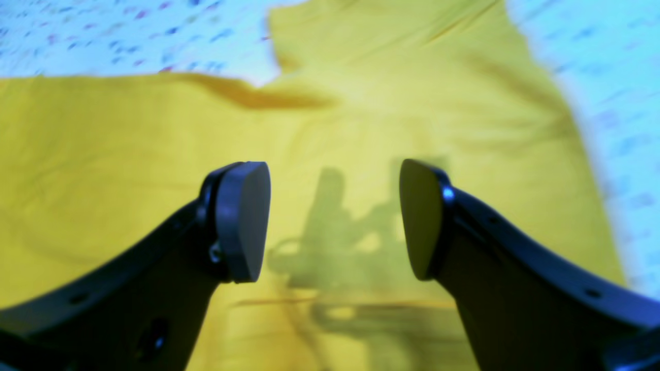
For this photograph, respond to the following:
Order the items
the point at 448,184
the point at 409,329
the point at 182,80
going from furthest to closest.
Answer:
the point at 182,80, the point at 409,329, the point at 448,184

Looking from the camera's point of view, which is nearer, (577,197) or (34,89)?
(577,197)

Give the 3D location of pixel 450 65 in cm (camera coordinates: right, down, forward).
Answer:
(9.5, -9.6, 22.5)

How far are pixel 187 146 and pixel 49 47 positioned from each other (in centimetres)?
21.2

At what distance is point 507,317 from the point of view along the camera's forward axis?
0.205 ft

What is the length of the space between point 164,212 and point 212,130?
0.08 m

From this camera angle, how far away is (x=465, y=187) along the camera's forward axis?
20.3cm

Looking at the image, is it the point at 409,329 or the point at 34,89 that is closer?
the point at 409,329

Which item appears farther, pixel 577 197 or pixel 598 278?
pixel 577 197

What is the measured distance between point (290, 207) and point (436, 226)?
14.7 centimetres

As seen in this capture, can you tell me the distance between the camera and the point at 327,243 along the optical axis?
206 mm

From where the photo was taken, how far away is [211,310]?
0.20 meters

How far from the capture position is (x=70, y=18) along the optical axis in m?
0.30

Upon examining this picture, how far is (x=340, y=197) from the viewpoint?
0.21 m

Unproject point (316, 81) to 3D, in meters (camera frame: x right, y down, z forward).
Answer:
(-0.012, -0.089, 0.240)

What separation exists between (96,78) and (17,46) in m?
0.12

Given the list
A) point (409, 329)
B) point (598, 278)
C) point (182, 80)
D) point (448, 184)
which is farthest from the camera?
point (182, 80)

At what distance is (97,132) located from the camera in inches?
10.02

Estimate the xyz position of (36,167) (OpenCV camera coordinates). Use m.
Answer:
(-0.265, -0.016, 0.251)

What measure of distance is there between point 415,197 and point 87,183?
27.9cm

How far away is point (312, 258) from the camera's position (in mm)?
204

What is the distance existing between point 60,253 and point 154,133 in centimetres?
12.2

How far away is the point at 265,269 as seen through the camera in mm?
205
